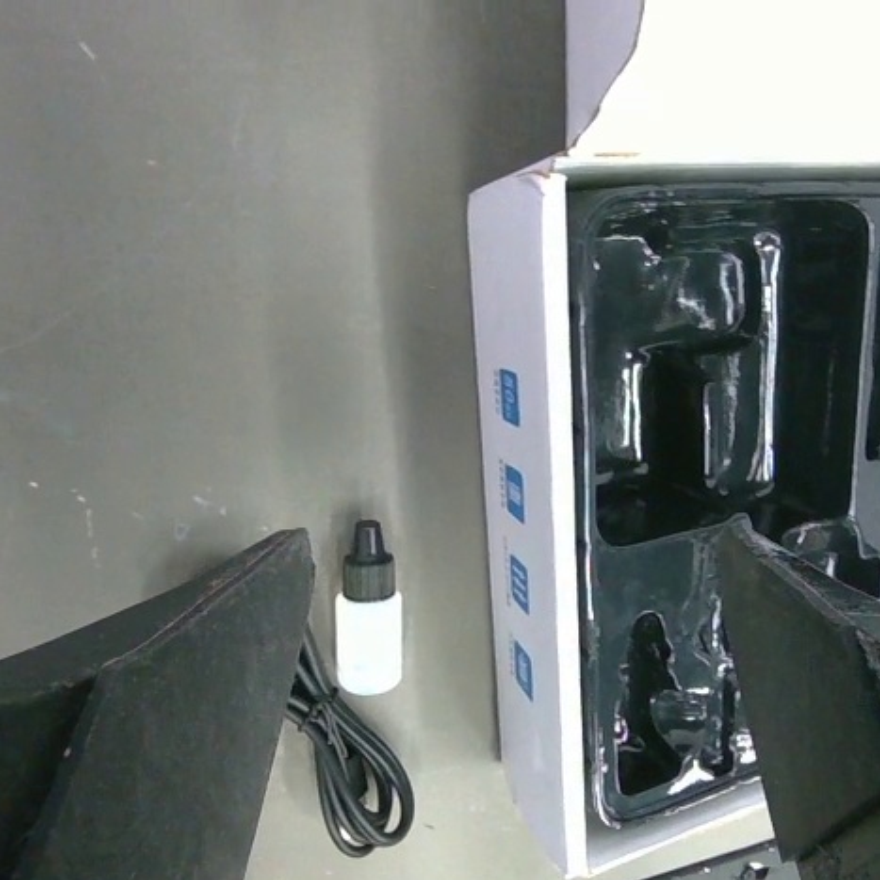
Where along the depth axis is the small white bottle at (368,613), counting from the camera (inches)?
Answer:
8.9
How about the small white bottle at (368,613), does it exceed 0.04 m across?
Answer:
No.
